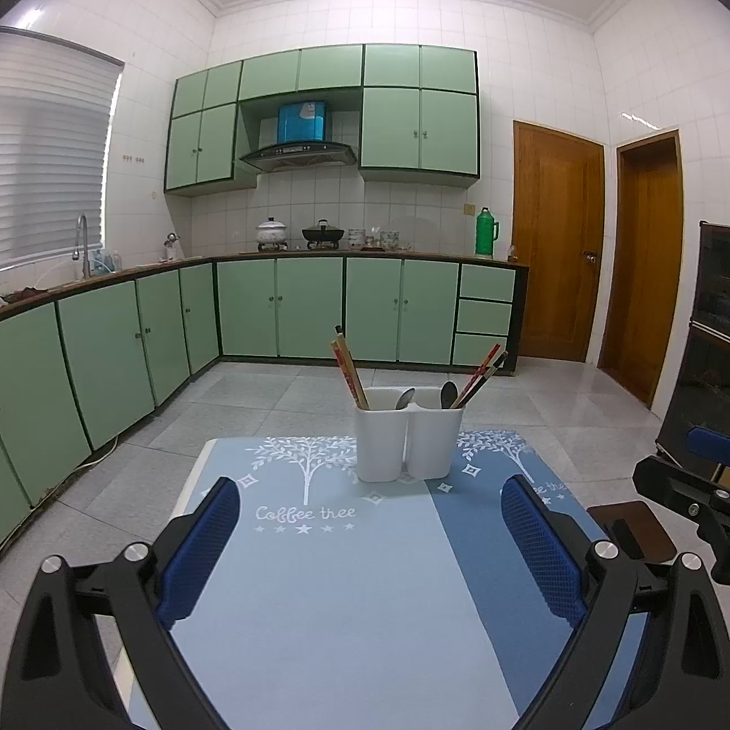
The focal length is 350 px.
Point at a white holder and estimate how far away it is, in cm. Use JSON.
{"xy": [381, 429], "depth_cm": 45.1}
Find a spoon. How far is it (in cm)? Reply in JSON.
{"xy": [449, 391], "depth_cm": 50.4}
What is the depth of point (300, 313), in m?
2.24
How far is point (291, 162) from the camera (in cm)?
211.3
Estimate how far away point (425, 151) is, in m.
1.84
